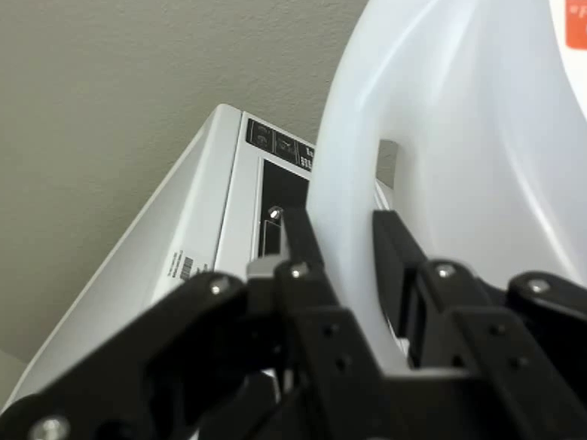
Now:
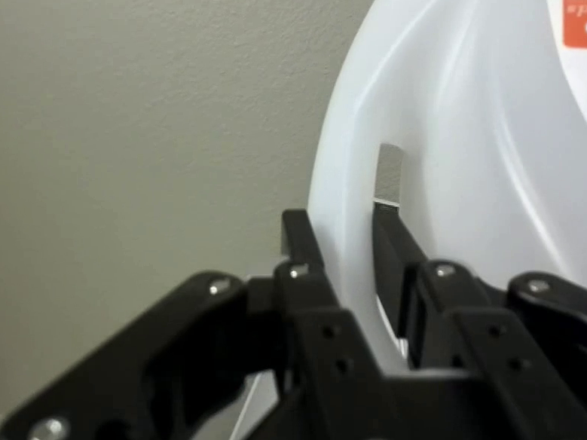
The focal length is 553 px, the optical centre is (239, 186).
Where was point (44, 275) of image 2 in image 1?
out of view
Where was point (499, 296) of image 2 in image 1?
on the gripper
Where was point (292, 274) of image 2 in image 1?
on the gripper
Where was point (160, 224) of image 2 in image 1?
[35, 94]
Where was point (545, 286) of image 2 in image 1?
on the gripper
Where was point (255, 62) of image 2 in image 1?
out of view
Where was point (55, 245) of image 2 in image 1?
out of view
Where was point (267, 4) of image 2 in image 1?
out of view
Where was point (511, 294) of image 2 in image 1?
on the gripper
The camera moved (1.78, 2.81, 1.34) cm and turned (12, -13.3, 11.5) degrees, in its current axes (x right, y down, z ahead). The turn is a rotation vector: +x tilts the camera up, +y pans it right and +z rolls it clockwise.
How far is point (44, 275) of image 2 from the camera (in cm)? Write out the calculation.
Match in image 1: out of view, so can't triangulate
Estimated depth ≈ 107.4 cm
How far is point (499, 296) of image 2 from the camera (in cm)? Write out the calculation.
Match in image 1: it moves with the camera, so can't triangulate
Estimated depth ≈ 12.5 cm
